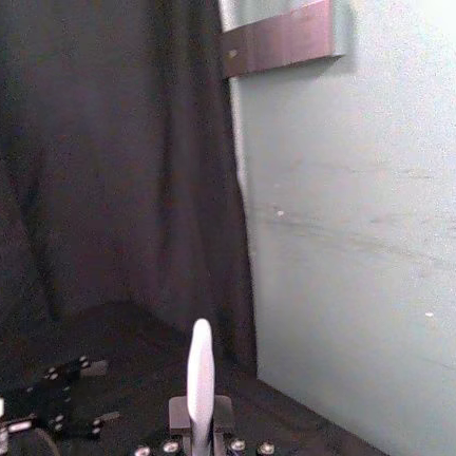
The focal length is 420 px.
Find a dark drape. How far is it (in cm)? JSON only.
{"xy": [107, 94], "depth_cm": 85.6}
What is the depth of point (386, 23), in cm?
63.8
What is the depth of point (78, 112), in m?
0.85
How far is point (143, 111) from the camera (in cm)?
88.8
